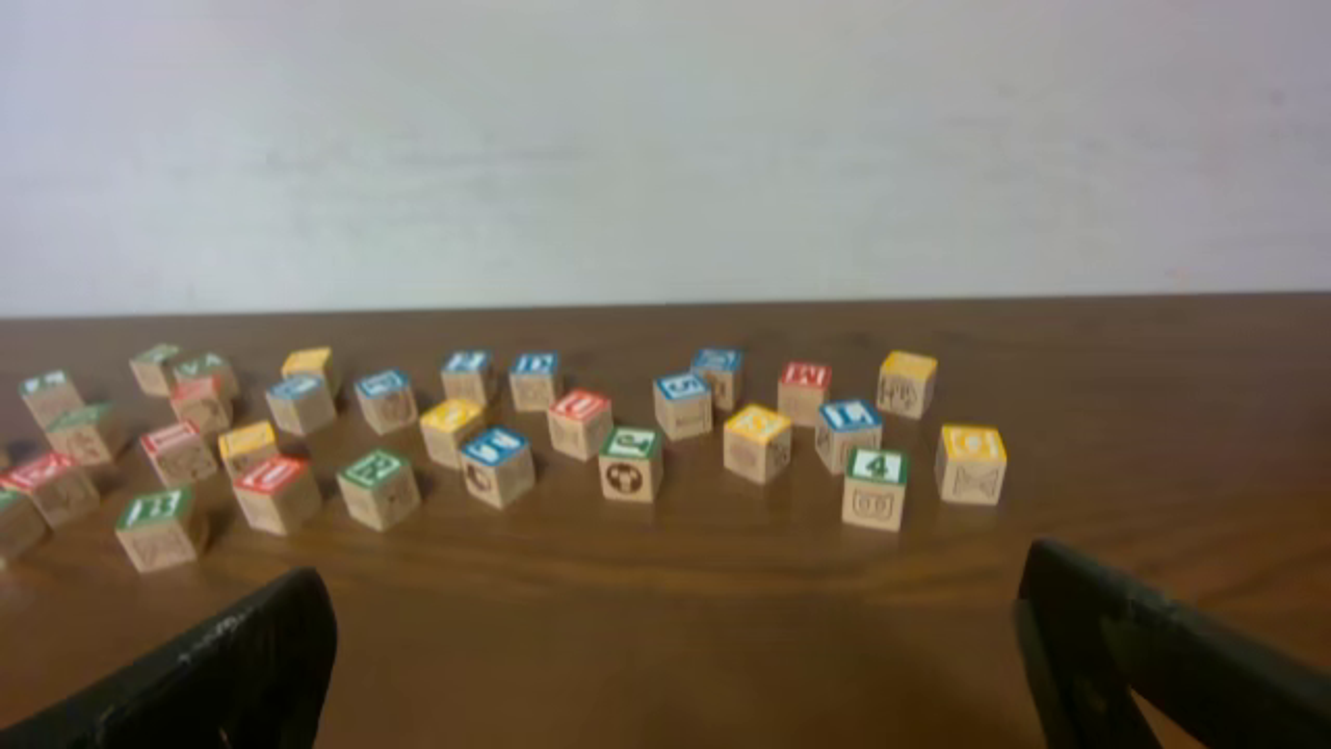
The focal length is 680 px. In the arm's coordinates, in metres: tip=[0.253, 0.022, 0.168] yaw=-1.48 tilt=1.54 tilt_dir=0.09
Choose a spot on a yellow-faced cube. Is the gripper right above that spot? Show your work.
Yellow-faced cube: pixel (968, 467)
Spot straight below the gripper: below the image
Offset right in the image ≈ 0.155 m
Offset up in the image ≈ 0.230 m
Image right, in the arm's axes = (cos(yaw), sin(yaw)) = (cos(-1.48), sin(-1.48)) = (0.091, -0.996)
Image up, in the arm's axes = (-sin(yaw), cos(yaw)) = (0.996, 0.091)
Move = offset right · image right + offset up · image up = 0.155 · (0.091, -0.996) + 0.230 · (0.996, 0.091) = (0.243, -0.133) m
New position = tip + move = (0.253, 0.022) + (0.243, -0.133) = (0.496, -0.111) m
Distance to move = √(0.243² + (-0.133)²) = 0.277 m
Lined up (within 0.02 m)? 0.277 ≥ 0.02, so no
